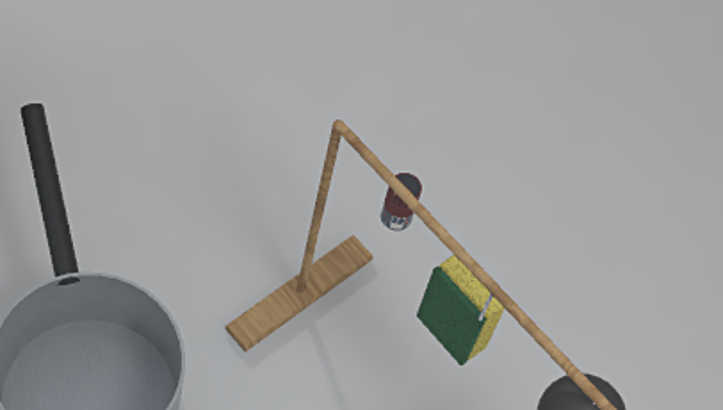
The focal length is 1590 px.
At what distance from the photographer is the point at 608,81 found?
1.694 m

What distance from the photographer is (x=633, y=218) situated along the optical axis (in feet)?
5.306

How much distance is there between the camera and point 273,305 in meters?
1.505

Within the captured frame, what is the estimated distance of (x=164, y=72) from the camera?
162.8 centimetres

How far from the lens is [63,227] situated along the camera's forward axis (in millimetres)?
1415

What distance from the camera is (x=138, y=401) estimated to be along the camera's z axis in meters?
1.449

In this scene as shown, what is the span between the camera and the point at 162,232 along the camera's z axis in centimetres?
154.0

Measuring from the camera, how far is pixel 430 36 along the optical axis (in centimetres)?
169.3

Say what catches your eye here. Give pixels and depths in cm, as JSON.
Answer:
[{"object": "pot", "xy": [82, 357], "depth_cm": 146.3}, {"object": "sponge", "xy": [458, 311], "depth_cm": 127.1}]
